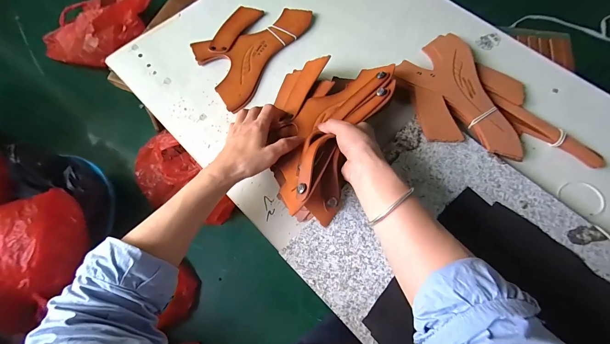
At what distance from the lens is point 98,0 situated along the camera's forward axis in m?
1.452

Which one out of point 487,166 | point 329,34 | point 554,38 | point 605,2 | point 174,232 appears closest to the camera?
point 174,232

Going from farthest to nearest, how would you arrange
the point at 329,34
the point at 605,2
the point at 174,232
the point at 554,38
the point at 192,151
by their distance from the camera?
the point at 605,2, the point at 554,38, the point at 329,34, the point at 192,151, the point at 174,232

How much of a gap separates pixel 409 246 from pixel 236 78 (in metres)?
0.364

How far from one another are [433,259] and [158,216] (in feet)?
0.933

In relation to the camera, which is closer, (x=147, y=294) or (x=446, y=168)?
(x=147, y=294)

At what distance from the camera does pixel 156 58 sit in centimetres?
48.7

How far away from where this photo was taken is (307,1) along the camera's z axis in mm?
522

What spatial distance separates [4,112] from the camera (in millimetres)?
1376

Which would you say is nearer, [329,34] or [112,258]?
[112,258]

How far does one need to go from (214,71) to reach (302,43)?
0.159m

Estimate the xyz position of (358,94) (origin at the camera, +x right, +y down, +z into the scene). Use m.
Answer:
(0.074, -0.107, 0.391)

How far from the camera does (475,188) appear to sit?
0.369 meters

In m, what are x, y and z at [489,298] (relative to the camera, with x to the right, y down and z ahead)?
(0.144, 0.098, 0.220)

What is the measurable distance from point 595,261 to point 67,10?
218.1cm

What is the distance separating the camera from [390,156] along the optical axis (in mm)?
388

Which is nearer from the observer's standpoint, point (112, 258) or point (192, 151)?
point (112, 258)

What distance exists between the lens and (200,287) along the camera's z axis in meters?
1.058

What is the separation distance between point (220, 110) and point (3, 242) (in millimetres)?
817

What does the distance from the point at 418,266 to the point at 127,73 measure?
1.732 feet

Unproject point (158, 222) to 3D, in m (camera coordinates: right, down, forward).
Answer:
(-0.159, 0.055, 0.307)

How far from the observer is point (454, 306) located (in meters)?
0.225

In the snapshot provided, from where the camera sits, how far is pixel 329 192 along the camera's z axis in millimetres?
355
